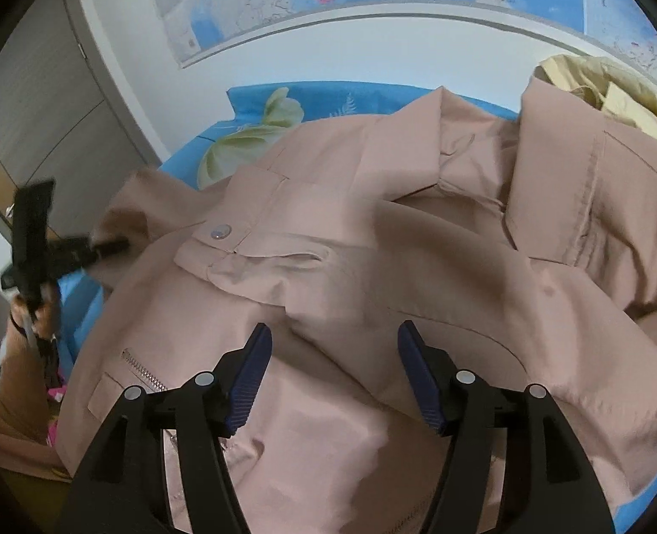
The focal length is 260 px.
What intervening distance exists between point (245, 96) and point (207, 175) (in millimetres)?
234

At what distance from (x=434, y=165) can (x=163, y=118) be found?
3.522ft

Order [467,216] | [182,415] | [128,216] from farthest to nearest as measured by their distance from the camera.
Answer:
[128,216]
[467,216]
[182,415]

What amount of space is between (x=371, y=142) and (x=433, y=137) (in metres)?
0.05

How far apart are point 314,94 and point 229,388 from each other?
38.3 centimetres

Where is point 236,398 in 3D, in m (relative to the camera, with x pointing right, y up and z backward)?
(-0.030, -0.043, -0.076)

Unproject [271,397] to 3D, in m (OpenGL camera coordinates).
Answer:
(-0.032, -0.073, -0.134)

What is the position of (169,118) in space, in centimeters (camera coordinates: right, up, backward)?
(-59.2, 55.0, -73.8)

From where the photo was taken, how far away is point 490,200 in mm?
167

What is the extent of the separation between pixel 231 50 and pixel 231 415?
1.781 feet

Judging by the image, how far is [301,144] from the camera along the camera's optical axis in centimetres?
23.0

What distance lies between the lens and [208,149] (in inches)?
14.36

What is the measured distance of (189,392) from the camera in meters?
0.07

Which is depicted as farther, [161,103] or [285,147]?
[161,103]

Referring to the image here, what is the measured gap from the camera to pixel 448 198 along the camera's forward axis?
0.18 m

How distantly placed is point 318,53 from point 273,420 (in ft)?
1.32

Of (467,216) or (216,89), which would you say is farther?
(216,89)

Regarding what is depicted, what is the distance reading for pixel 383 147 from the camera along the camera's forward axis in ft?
0.65

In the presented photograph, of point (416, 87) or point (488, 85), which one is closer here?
point (488, 85)

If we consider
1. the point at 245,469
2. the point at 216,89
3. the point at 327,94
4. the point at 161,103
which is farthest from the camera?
the point at 161,103

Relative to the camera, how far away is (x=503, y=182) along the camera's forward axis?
0.16 m

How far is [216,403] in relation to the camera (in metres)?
0.07

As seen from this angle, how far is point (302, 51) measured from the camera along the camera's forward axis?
0.926 ft
